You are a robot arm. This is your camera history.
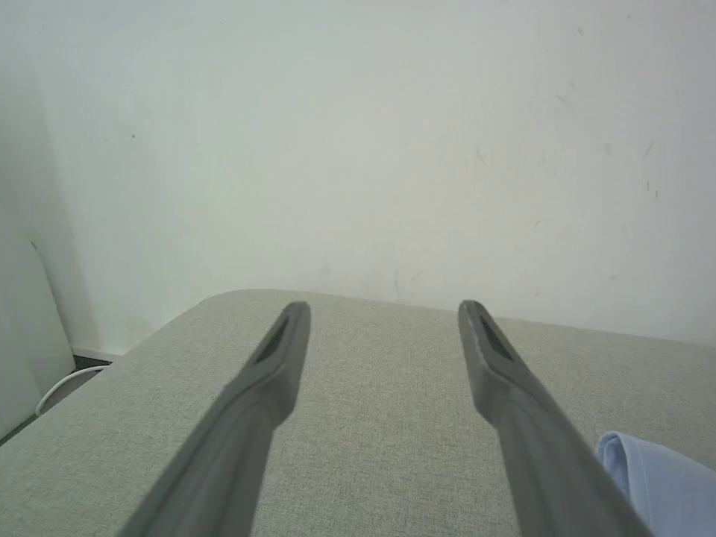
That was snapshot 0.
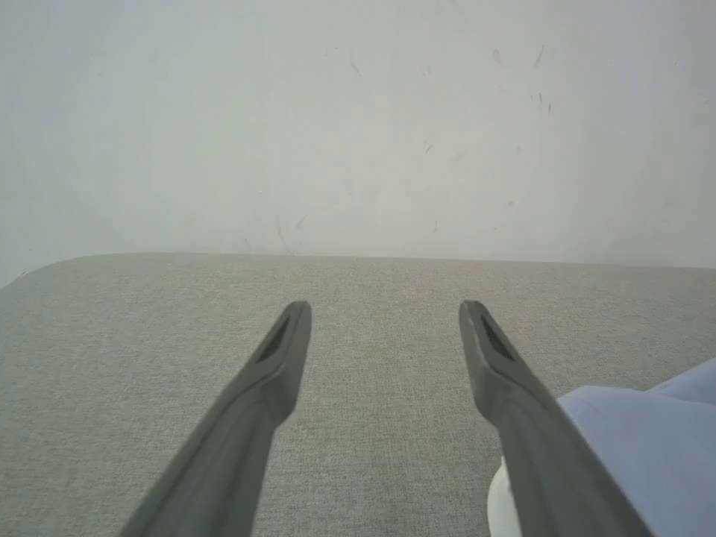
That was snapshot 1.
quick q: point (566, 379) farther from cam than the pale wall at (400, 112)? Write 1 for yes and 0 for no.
0

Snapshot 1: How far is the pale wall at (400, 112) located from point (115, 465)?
50.0 centimetres

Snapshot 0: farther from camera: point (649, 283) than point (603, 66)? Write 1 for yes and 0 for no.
1

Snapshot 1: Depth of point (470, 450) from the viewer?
22.3 centimetres

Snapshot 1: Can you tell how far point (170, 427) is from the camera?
24.4 centimetres

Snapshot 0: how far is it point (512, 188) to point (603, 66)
21.9 centimetres

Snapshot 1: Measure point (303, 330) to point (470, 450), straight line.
18.2 centimetres

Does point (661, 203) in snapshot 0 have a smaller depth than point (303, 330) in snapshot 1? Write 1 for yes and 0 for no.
0

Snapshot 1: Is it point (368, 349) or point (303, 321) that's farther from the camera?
Point (368, 349)

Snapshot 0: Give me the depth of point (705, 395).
34.9 centimetres

